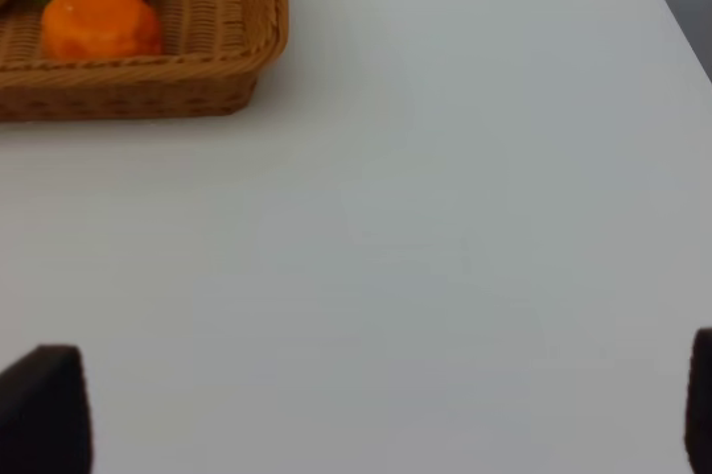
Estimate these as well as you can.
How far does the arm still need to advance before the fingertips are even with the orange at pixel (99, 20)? 40.4 cm
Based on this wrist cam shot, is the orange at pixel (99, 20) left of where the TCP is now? yes
